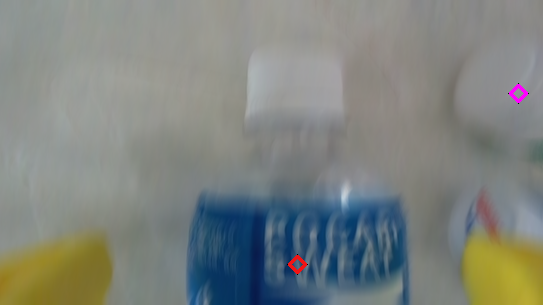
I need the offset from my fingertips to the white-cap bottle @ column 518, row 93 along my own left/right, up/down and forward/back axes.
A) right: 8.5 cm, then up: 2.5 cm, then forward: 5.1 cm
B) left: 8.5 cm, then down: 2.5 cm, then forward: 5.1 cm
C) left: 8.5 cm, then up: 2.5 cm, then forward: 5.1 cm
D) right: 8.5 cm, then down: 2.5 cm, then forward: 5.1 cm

A

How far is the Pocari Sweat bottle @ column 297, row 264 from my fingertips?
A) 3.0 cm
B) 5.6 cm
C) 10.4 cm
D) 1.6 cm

D

